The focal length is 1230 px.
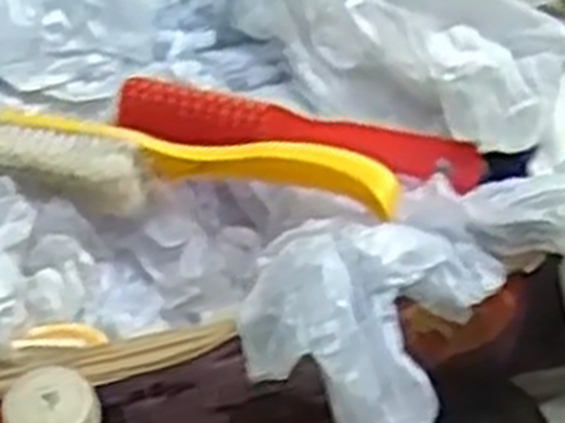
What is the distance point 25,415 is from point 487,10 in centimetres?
31.9

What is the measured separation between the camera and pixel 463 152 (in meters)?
0.63

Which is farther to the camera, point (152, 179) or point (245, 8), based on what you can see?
point (245, 8)

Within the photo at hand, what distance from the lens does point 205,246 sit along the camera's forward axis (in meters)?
0.66

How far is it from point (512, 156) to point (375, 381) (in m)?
0.16

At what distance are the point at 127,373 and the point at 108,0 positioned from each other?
0.696 feet

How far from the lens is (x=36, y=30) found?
67.6cm

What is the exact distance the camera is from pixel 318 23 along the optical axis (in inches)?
26.53

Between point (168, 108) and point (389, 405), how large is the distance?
197 mm

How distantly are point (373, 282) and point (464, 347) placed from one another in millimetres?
131

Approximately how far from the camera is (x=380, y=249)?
1.883ft

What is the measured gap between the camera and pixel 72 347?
0.59 metres

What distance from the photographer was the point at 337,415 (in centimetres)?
55.7

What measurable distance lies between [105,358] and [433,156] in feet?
0.64

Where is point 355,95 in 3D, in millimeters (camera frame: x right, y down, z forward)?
(40, -63, 678)

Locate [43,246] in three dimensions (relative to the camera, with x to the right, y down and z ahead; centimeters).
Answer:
(-12.5, 1.8, 63.7)

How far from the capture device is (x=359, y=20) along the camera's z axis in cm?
65.9

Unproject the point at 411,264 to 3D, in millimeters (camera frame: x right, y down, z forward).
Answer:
(60, 25, 575)

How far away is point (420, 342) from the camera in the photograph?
2.233ft
